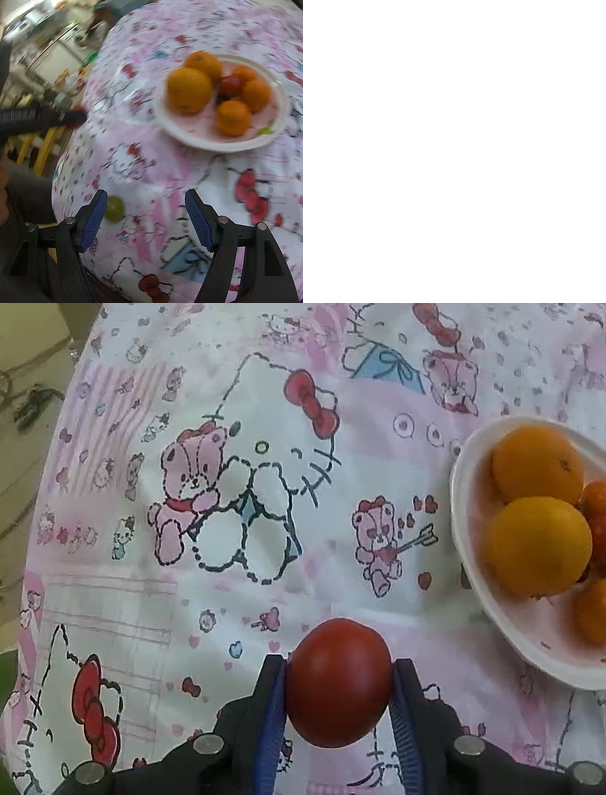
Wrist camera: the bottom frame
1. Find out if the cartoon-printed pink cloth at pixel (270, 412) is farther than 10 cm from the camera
yes
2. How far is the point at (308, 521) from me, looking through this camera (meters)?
0.205 m
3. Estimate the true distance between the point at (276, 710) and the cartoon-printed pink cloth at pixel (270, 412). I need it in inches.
6.5 in
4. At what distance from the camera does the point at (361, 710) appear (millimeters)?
104 mm
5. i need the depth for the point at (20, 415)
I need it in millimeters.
824 mm
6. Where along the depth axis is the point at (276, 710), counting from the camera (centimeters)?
9.8 cm
